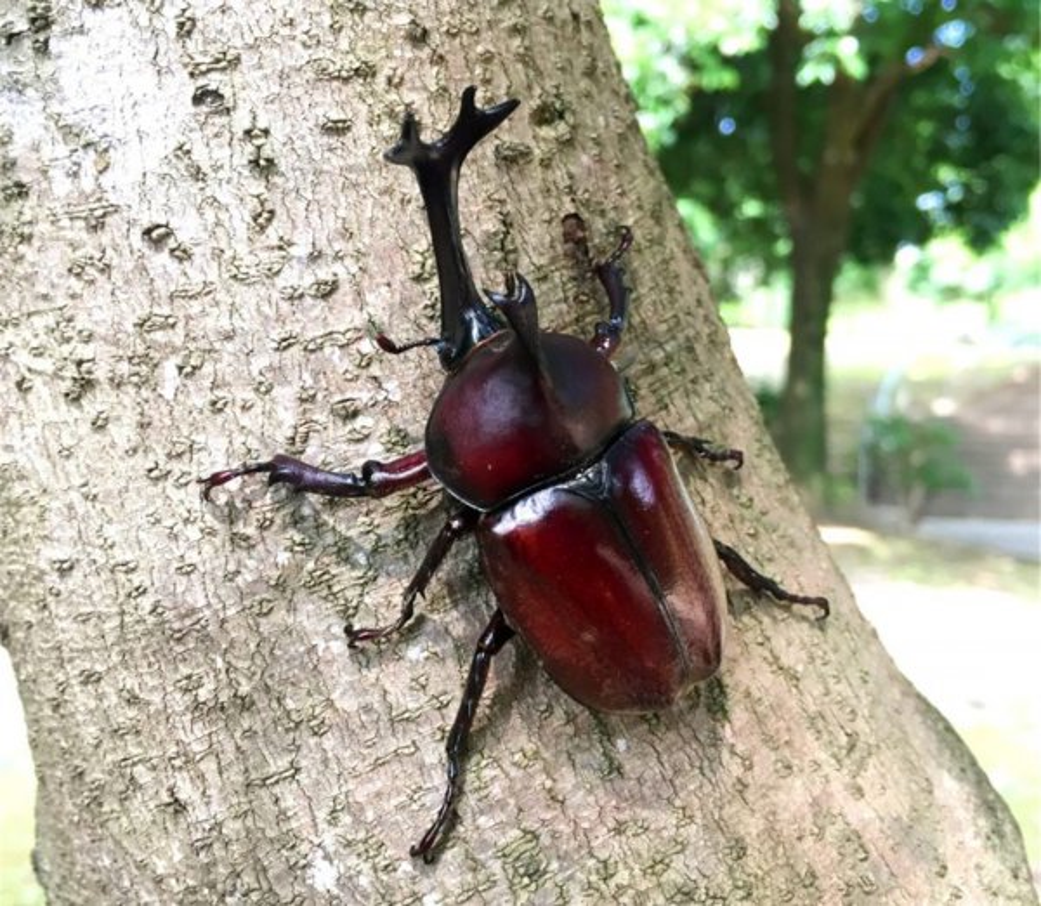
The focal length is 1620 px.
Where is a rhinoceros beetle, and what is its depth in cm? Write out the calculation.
Position in the image: (545, 483)
Opposite edges: (405, 118), (634, 707)
Apparent span = √((634 − 405)² + (707 − 118)²) = 632 px
Real span ≈ 7.3 cm
Depth = focal length × real span / apparent span = 1620 × 7.3 / 632 = 18.7 cm
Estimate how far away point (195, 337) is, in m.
0.176
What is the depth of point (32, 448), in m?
0.178
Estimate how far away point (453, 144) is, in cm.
17.7
